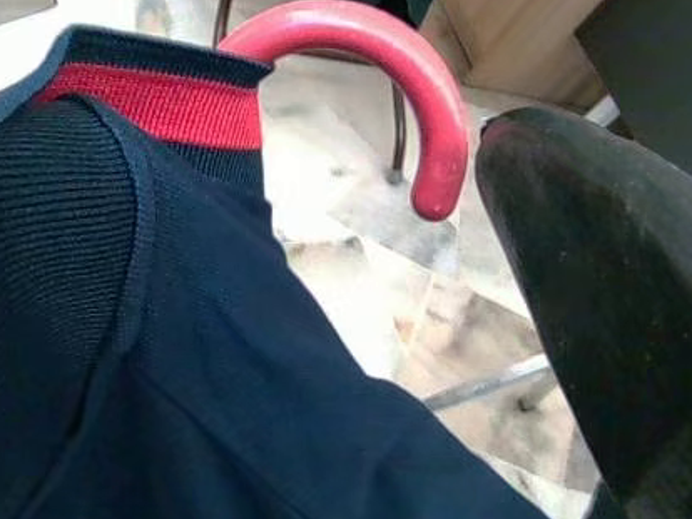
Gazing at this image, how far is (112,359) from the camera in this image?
4.07 inches

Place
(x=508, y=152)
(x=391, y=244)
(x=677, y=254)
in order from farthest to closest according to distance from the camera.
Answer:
1. (x=391, y=244)
2. (x=508, y=152)
3. (x=677, y=254)

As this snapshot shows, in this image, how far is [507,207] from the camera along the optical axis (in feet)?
0.303

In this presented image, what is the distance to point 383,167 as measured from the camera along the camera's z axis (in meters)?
1.302

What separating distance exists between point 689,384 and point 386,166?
125.4cm

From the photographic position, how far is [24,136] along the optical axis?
0.268ft

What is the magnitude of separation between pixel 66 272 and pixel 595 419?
6.9 cm

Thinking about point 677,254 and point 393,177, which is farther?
point 393,177

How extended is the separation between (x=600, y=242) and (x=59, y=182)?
0.066 metres

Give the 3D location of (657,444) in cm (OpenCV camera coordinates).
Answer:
(3.2, 1.9, 7.4)

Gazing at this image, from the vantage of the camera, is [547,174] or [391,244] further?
[391,244]

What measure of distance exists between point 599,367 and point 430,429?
0.138 feet

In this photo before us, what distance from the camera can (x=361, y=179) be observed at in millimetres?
1258

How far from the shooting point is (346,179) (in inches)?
48.84

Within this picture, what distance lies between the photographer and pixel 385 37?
0.122 m

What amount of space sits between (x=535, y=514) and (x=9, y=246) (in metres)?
0.088

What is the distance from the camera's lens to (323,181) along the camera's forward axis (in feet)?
3.976

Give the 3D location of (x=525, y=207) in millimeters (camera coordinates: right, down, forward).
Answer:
(22, -7, 87)

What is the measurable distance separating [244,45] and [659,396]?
92 millimetres

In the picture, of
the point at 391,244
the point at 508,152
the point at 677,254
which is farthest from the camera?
the point at 391,244

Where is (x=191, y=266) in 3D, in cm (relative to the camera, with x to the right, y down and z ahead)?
(-2.5, 0.1, 10.7)

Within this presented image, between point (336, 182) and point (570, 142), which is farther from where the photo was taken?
point (336, 182)

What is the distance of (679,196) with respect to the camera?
2.73 inches
